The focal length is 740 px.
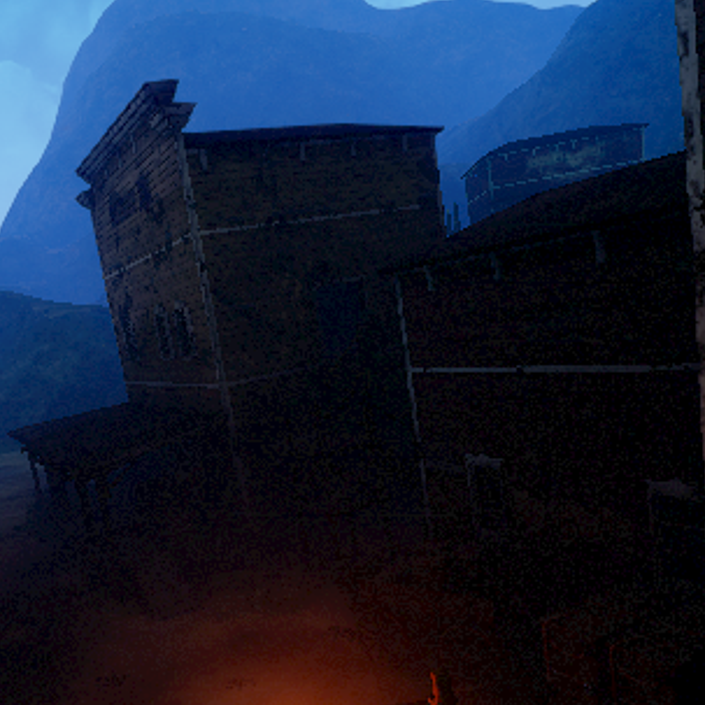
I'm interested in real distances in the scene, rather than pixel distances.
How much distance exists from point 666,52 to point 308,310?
74.4m

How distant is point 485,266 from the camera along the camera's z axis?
13.7 meters

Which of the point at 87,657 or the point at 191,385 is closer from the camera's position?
the point at 87,657

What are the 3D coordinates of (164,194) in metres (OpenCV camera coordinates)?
(-5.34, -4.31, 20.90)

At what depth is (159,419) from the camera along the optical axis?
21.9 meters

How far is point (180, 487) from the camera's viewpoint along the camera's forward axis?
1923 cm

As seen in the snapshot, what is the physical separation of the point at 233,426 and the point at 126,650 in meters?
6.72

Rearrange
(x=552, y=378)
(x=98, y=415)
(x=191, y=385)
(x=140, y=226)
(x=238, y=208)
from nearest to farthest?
(x=552, y=378) < (x=238, y=208) < (x=191, y=385) < (x=140, y=226) < (x=98, y=415)

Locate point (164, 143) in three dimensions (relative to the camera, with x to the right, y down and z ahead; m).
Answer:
(-5.13, -5.48, 20.23)

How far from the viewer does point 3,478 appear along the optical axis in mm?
40614

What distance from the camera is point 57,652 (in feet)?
50.8

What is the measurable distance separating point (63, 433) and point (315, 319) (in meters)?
10.0

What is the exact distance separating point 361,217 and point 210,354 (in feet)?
19.7

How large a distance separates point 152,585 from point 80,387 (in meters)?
44.7

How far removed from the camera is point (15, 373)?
196ft

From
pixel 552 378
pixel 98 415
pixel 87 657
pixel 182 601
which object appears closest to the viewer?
pixel 552 378

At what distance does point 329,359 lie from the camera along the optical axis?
77.2 feet

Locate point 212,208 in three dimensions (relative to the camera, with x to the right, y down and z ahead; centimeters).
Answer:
(-377, -370, 1983)

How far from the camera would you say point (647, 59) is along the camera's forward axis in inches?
3303

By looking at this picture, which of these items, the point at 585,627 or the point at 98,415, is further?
the point at 98,415

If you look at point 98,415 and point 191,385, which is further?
point 98,415

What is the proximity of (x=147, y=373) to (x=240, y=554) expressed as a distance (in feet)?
27.9

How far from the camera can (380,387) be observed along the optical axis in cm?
2002
